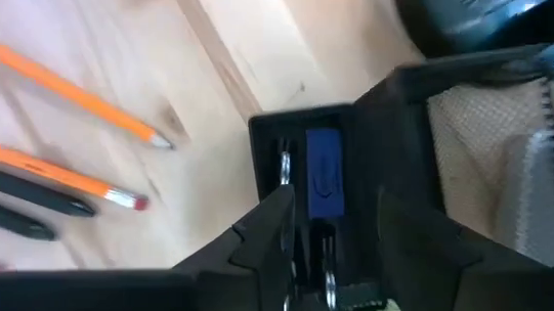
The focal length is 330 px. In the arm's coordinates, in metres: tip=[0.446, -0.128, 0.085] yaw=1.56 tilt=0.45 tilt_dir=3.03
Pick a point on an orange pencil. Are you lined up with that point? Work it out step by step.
Orange pencil: pixel (88, 97)
Where the gripper would land: (322, 190)
Error right in the picture ≈ -0.132 m
Error up in the picture ≈ 0.052 m
Picture right, in the arm's axes = (cos(yaw), sin(yaw)) = (cos(1.56), sin(1.56)) = (0.011, 1.000)
Picture up, in the arm's axes = (-sin(yaw), cos(yaw)) = (-1.000, 0.011)
Move = error right · picture right + error up · picture up = -0.132 · (0.011, 1.000) + 0.052 · (-1.000, 0.011) = (-0.053, -0.131) m
New position = tip + move = (0.446, -0.128) + (-0.053, -0.131) = (0.393, -0.259) m
Length of the move = √((-0.053)² + (-0.131)²) = 0.141 m
Lined up (within 0.02 m)? 0.141 ≥ 0.02, so no
